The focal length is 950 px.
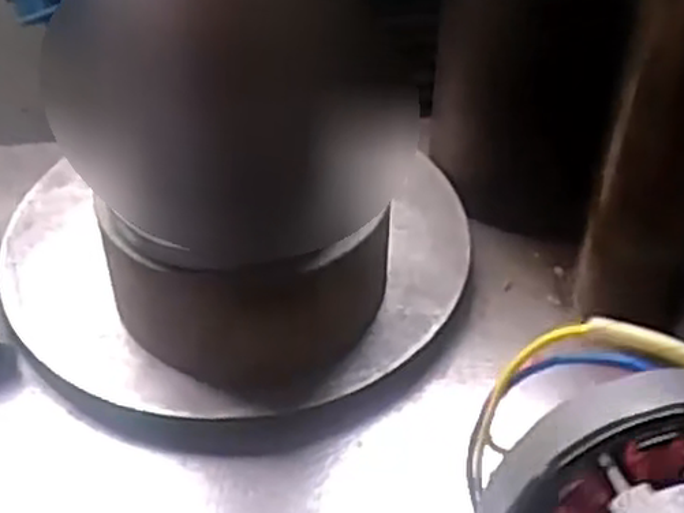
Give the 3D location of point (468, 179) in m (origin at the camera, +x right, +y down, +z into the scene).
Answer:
(0.077, -0.047, 0.579)

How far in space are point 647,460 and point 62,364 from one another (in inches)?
12.53

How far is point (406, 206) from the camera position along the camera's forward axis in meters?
0.56

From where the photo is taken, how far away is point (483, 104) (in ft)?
1.80

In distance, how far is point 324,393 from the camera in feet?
1.56

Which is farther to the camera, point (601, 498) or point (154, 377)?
point (154, 377)

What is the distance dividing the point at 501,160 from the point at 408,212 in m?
0.06

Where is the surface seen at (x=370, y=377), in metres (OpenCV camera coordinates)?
(0.014, 0.060, 0.473)

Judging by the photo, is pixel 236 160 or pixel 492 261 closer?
pixel 236 160

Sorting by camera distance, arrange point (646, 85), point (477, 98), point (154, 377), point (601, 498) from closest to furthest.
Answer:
point (601, 498), point (646, 85), point (154, 377), point (477, 98)

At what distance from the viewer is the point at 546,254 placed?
0.56 metres

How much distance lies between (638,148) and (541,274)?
12.6 centimetres

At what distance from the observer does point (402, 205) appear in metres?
0.56

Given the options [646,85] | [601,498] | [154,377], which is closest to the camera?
[601,498]

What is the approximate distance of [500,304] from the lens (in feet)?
1.75

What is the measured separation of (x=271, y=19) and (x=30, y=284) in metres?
0.19

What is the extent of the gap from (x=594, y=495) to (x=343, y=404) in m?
0.24

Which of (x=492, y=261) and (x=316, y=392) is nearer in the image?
(x=316, y=392)

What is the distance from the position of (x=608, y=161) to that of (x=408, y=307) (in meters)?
0.13

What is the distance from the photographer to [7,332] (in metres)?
0.49

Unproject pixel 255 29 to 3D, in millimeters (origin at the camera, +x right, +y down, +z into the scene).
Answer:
(-44, -116, 484)

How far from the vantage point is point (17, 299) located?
0.51 m

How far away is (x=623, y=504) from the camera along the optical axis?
0.44 metres
